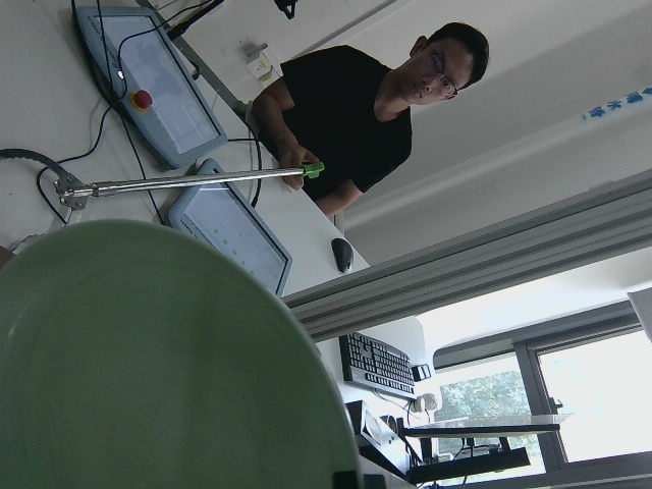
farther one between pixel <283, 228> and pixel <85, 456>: Pixel <283, 228>
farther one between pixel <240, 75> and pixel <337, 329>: Pixel <240, 75>
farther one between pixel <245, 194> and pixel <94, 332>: Pixel <245, 194>
